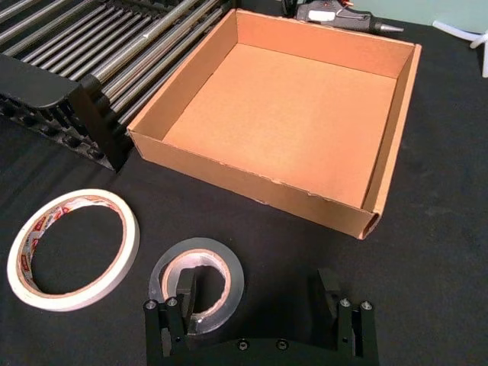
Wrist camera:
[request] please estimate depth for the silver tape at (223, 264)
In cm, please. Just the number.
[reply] 19.8
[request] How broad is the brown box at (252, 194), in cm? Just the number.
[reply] 20.2
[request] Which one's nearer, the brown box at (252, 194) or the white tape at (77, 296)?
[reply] white tape
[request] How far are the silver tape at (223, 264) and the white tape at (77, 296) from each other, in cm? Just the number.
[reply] 9.9
